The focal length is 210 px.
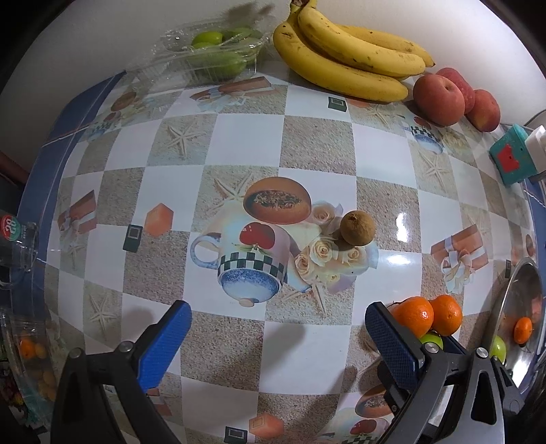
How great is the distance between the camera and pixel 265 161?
17.0cm

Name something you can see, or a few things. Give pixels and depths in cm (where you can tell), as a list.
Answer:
- oranges (414,315): 11.5 cm
- clear container (24,341)
- teal box (512,153)

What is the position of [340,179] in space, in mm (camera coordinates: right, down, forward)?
(54, -51, 166)

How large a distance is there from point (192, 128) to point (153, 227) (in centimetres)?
10.6

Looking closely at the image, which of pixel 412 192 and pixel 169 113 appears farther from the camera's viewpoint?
pixel 169 113

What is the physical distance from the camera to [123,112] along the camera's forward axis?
0.19 meters

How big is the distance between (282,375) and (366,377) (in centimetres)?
7.1

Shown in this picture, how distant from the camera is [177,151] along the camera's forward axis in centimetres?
17.4

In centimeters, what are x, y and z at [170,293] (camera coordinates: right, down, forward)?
(-8.6, 4.3, 15.1)

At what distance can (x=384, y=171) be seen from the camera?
0.17 metres

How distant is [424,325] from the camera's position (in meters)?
0.11

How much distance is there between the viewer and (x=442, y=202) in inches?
6.41

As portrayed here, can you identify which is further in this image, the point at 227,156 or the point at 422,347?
the point at 227,156

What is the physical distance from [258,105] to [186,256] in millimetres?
163

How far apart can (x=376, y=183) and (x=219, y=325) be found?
176 mm

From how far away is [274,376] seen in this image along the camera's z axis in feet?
0.45

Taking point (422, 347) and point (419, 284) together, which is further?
point (419, 284)

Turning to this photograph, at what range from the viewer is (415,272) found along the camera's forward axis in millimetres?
152
